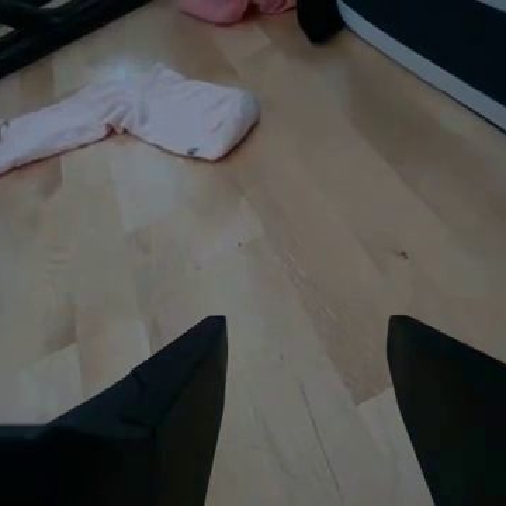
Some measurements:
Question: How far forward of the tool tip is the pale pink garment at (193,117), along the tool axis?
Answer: 0.283 metres

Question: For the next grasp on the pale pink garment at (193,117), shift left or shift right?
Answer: left

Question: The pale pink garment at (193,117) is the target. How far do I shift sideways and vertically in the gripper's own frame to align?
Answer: 0.066 metres left, 0.031 metres up

